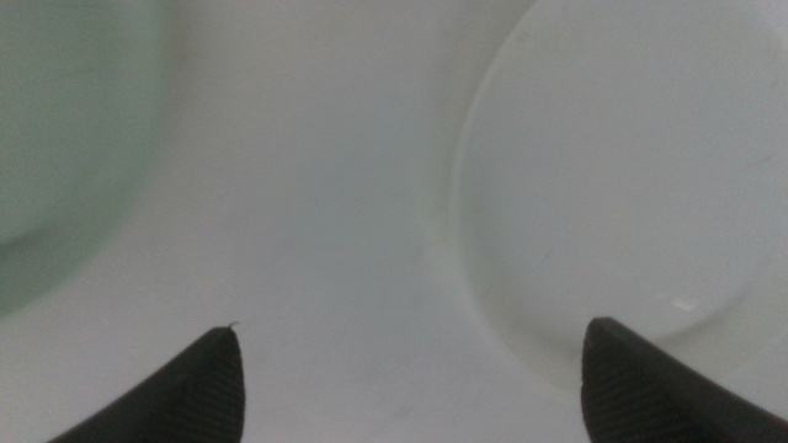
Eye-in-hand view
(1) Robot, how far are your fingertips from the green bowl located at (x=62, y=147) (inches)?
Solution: 5.1
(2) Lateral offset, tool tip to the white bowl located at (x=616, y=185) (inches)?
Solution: 3.3 right
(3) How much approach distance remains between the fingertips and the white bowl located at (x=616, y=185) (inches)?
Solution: 4.3
